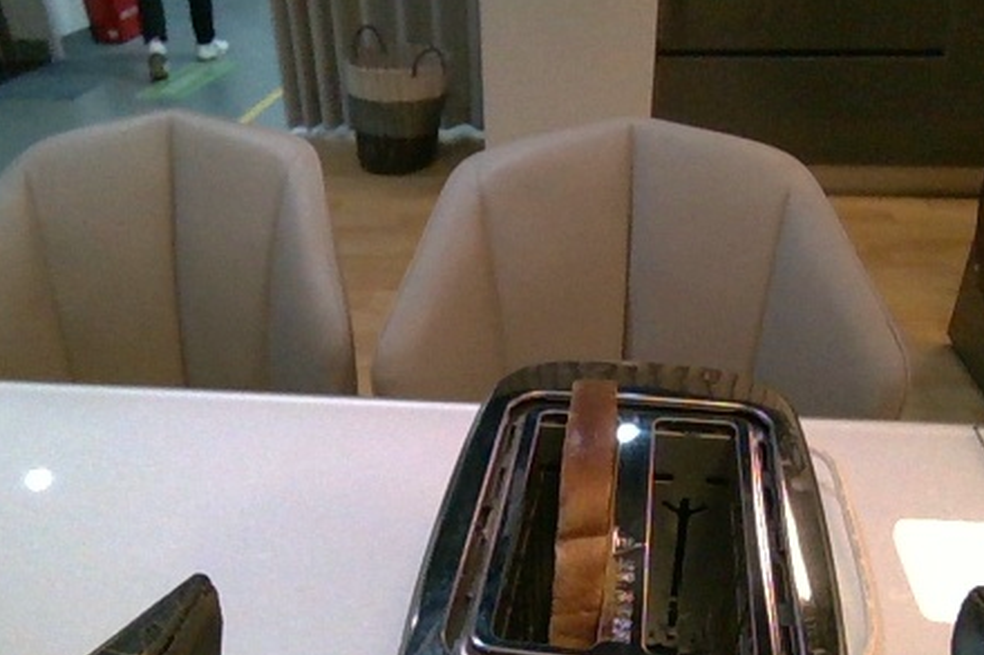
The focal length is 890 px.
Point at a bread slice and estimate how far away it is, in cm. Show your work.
Location: (584, 515)
Opposite edges: (559, 511), (613, 515)
Span in pixels = sqrt((613 - 559)^2 + (515 - 511)^2) = 54 px
Real span: about 1.9 cm
Distance from the camera = focal length * real span / span in pixels = 890 * 1.9 / 54 = 31.3 cm
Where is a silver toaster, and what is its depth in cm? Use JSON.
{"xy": [636, 649], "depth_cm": 29.7}
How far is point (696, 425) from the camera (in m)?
0.41
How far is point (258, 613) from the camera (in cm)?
57.0
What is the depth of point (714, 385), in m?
0.43
